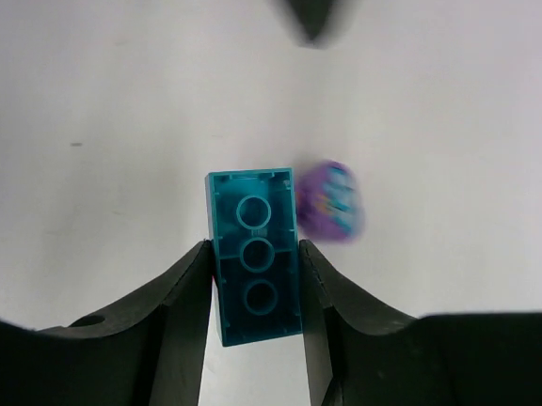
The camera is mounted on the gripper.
Query: please estimate depth for point (238, 294)
Result: About 0.133 metres
Query: Work out how far point (374, 146) is from the camera's viewpoint.
Result: About 0.336 metres
Query: From this vantage point, how far off is point (436, 72)?
Result: About 0.381 metres
Query: Point (238, 294) to point (473, 94), how far?
Result: About 0.384 metres
Query: Estimate the true distance between point (148, 300) and point (436, 72).
Result: About 0.388 metres
Query: How far back from the lens is point (148, 300)?
Result: About 0.088 metres
